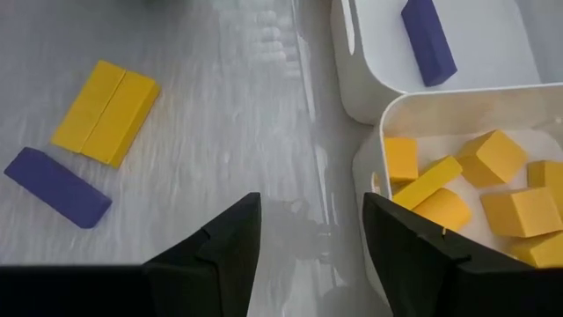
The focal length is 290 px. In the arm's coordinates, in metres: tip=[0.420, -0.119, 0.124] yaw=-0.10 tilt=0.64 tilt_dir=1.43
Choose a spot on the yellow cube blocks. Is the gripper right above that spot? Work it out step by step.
Yellow cube blocks: at (521, 214)
Where the gripper would land: (288, 223)
Gap right in the image ≈ 0.159 m
Gap up in the image ≈ 0.005 m
Image right, in the arm's axes = (cos(yaw), sin(yaw)) = (cos(-0.10), sin(-0.10)) = (0.995, -0.100)
Image up, in the arm's axes = (-sin(yaw), cos(yaw)) = (0.100, 0.995)
Move = gap right × image right + gap up × image up = 0.159 × (0.995, -0.100) + 0.005 × (0.100, 0.995) = (0.159, -0.011) m
Target = tip + move = (0.420, -0.119) + (0.159, -0.011) = (0.579, -0.130) m
Distance to move = √(0.159² + (-0.011)²) = 0.159 m
Lined up (within 0.02 m)? 0.159 ≥ 0.02, so no
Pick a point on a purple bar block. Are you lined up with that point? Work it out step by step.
Purple bar block: at (57, 187)
Where the gripper would land: (288, 223)
Gap right in the image ≈ -0.175 m
Gap up in the image ≈ 0.025 m
Image right, in the arm's axes = (cos(yaw), sin(yaw)) = (cos(-0.10), sin(-0.10)) = (0.995, -0.100)
Image up, in the arm's axes = (-sin(yaw), cos(yaw)) = (0.100, 0.995)
Move = gap right × image right + gap up × image up = -0.175 × (0.995, -0.100) + 0.025 × (0.100, 0.995) = (-0.172, 0.042) m
Target = tip + move = (0.420, -0.119) + (-0.172, 0.042) = (0.248, -0.077) m
Distance to move = √((-0.172)² + 0.042²) = 0.177 m
Lined up (within 0.02 m)? 0.177 ≥ 0.02, so no
